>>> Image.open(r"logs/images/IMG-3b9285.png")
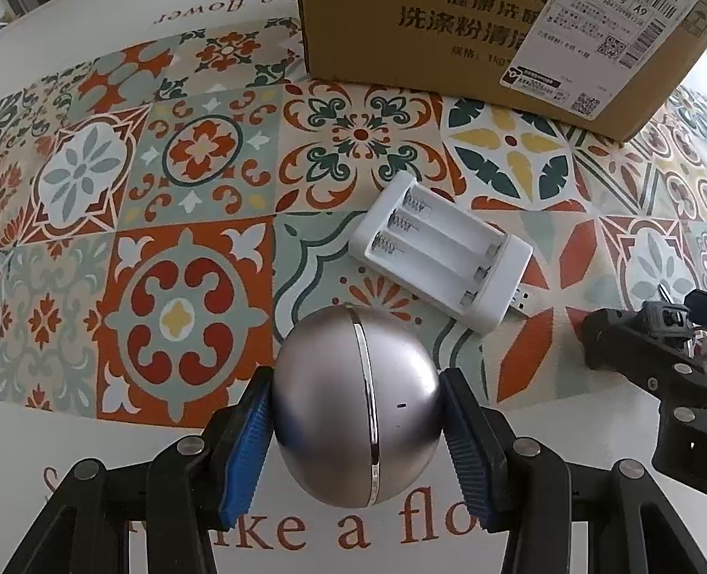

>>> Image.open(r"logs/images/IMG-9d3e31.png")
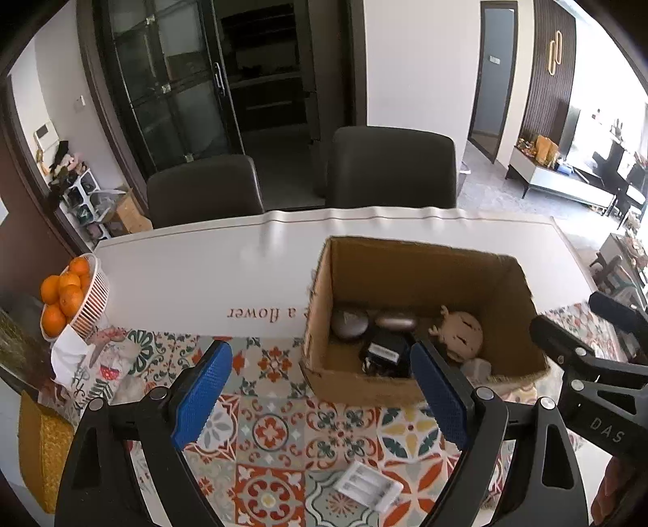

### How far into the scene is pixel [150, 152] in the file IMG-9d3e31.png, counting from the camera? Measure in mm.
1244 mm

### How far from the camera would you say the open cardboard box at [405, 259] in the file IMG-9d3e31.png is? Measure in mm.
271 mm

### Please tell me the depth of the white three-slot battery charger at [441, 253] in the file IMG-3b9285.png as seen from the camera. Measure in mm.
168 mm

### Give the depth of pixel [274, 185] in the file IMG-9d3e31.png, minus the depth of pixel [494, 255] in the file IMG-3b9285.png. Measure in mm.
1800 mm

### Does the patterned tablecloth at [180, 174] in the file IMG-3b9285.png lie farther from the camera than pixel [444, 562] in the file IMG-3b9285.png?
Yep

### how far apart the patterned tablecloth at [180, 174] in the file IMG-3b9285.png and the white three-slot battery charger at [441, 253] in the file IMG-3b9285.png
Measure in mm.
148 mm

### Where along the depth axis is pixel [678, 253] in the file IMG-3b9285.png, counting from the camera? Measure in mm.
184 mm

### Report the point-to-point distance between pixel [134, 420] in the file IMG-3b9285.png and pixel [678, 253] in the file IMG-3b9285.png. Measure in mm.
340 mm

